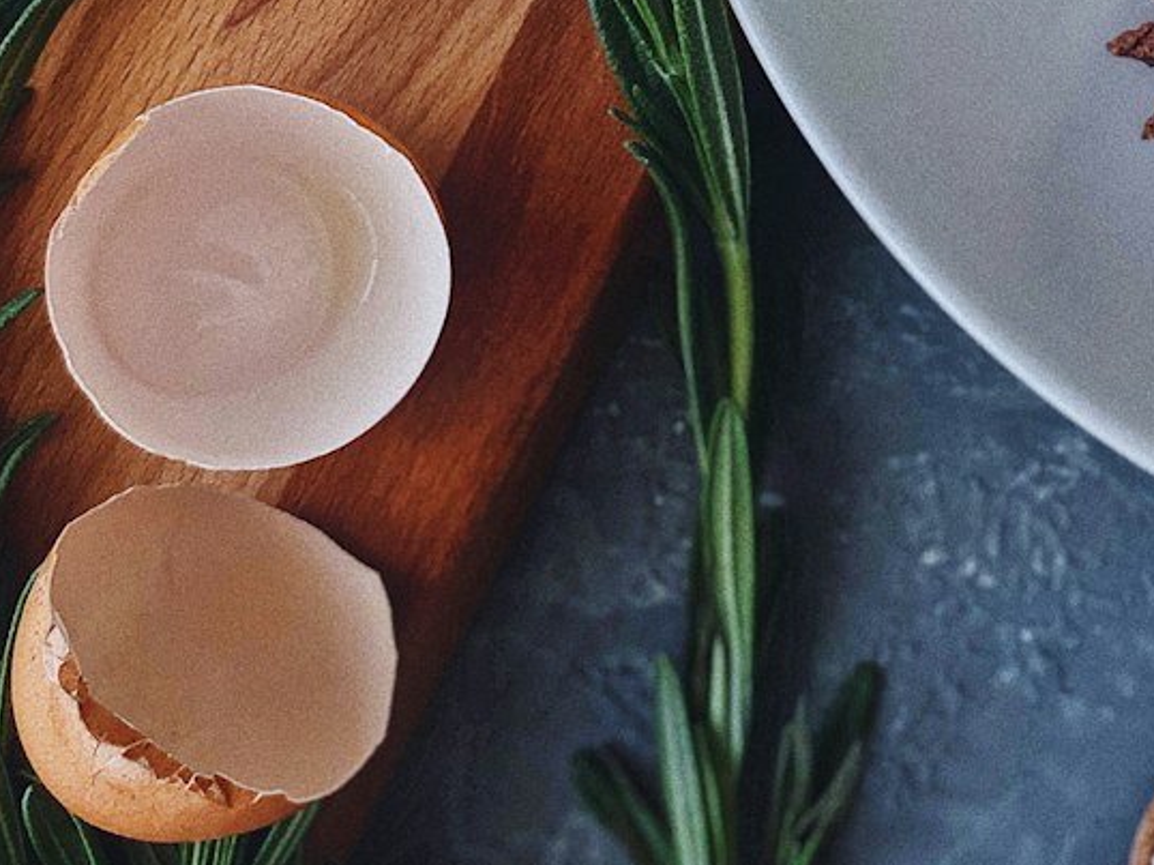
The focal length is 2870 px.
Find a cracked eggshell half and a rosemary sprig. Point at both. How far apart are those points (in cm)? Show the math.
Cracked eggshell half: pixel (247, 280), depth ≈ 34.9 cm
Rosemary sprig: pixel (698, 174), depth ≈ 35.1 cm
Difference across the image ≈ 5.6 cm
Depth difference = 35.1 − 34.9 = 0.2 cm
Straight-line distance = √(difference across the image² + depth difference²) = √(5.6² + 0.2²) = 5.6 cm
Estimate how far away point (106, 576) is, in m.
0.336
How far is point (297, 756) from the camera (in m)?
0.342
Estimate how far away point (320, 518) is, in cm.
36.0
